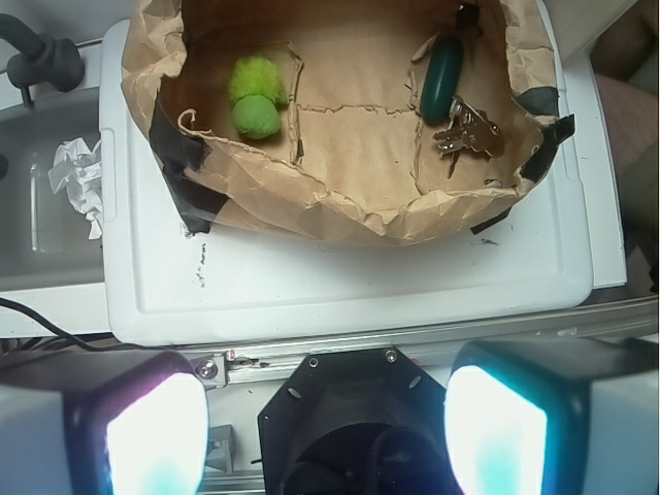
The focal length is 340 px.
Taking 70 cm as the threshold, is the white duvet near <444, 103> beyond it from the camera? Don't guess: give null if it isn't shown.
null
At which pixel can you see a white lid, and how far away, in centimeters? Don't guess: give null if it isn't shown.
<340, 278>, 28.1 cm
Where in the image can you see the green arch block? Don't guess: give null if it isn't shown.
null
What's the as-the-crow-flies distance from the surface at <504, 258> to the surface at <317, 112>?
20.0 cm
